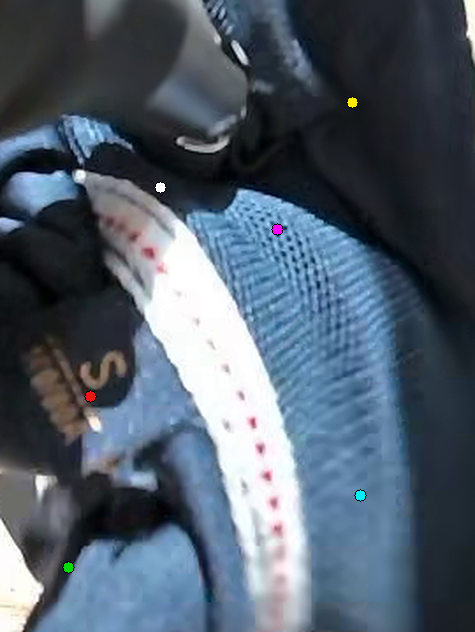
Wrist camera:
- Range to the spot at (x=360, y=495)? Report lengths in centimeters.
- Approximately 8.1 centimeters
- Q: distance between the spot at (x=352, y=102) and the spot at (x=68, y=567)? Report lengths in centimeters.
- Approximately 9.1 centimeters
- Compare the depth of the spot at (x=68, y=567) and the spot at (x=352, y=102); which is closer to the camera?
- The spot at (x=68, y=567)
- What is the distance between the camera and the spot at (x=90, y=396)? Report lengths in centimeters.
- Approximately 8.1 centimeters
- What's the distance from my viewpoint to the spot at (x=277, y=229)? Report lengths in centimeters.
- Approximately 9.2 centimeters
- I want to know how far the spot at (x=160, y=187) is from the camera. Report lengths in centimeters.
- Approximately 8.9 centimeters
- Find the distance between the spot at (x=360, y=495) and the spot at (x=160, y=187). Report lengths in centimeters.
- Approximately 5.6 centimeters
